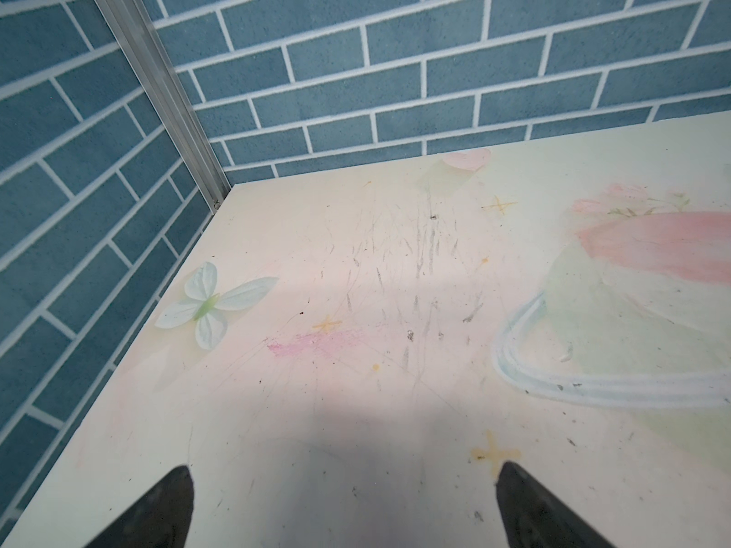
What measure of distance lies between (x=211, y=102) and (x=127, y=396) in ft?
1.19

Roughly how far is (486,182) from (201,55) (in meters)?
0.37

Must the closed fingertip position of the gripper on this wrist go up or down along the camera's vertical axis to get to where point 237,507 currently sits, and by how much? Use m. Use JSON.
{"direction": "down", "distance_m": 0.066}

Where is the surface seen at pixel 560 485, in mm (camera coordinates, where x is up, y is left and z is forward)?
(-97, -96, 151)

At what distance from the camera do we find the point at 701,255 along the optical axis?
0.777ft

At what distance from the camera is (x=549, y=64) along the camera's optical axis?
369 millimetres

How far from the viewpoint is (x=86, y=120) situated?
0.30m

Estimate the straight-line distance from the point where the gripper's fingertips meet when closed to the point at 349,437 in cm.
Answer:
9.7

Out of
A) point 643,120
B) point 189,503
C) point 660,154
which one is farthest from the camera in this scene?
point 643,120

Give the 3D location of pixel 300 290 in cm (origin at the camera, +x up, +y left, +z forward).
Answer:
(-1.6, 6.1, 27.5)

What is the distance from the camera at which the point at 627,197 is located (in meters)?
0.29

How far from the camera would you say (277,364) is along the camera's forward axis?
0.22 meters

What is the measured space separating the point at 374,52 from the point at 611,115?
283 millimetres

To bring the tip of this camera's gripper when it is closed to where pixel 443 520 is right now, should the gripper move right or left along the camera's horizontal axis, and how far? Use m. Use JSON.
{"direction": "right", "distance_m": 0.047}

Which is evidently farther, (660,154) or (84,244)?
(660,154)

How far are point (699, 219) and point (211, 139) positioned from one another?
0.54 m

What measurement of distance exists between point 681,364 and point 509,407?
0.10 metres

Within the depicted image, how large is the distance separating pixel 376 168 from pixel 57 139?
325 mm

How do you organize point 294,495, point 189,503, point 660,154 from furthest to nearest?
point 660,154 → point 294,495 → point 189,503

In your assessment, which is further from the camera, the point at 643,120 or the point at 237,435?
the point at 643,120

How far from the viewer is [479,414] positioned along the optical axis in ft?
0.59

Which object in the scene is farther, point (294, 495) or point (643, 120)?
point (643, 120)

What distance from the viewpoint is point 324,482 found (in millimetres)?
165

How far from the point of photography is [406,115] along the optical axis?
0.41 m

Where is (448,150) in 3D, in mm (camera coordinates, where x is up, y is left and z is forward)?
(151, -108, 435)

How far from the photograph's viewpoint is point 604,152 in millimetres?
345

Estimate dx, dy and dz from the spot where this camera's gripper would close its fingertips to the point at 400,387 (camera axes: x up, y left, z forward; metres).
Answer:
(-0.012, -0.030, 0.109)
